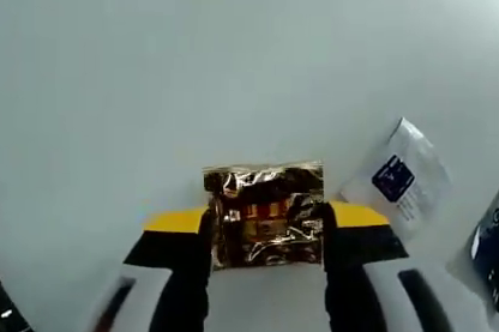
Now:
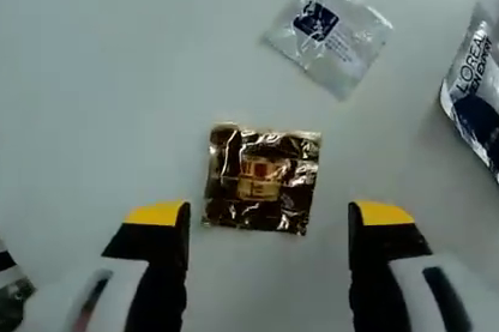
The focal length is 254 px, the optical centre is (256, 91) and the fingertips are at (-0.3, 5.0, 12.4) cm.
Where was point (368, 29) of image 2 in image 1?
[435, 186]
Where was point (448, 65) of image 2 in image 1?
[484, 210]
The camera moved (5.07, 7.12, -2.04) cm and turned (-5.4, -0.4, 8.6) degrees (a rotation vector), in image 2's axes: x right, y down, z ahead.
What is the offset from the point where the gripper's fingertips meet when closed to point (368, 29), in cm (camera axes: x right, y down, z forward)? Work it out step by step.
Same point in image 1: (435, 186)
Lens distortion: too large to triangulate
Estimated depth ≈ 14.8 cm
Right of the camera ≈ 7.2 cm
Down from the camera ≈ -4.0 cm
Offset = (right, down, depth) − fingertips = (7.2, -4.0, 14.8) − (-0.3, 5.0, 12.4) = (7.5, -9.0, 2.4) cm
Between the fingers? no
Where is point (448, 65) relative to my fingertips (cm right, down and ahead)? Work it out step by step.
Same point in image 1: (484, 210)
Lens distortion: too large to triangulate
Estimated depth ≈ 14.0 cm
Right of the camera ≈ 13.4 cm
Down from the camera ≈ -1.8 cm
Offset = (right, down, depth) − fingertips = (13.4, -1.8, 14.0) − (-0.3, 5.0, 12.4) = (13.7, -6.8, 1.6) cm
Between the fingers? no
